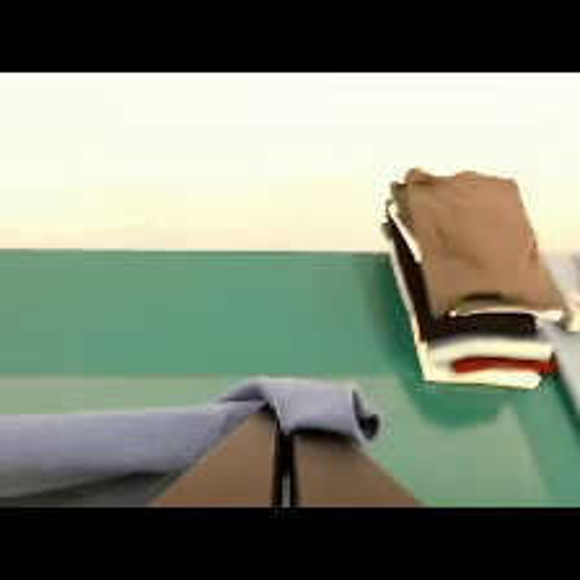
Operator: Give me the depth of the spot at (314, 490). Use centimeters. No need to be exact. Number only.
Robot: 11
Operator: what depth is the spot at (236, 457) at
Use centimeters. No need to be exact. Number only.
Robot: 12
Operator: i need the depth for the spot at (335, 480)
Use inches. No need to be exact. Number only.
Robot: 4
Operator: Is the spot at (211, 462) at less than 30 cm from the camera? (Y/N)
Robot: Y.
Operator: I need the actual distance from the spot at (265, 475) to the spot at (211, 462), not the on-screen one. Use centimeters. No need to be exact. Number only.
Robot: 1
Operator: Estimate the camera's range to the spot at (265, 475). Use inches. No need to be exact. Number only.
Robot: 5
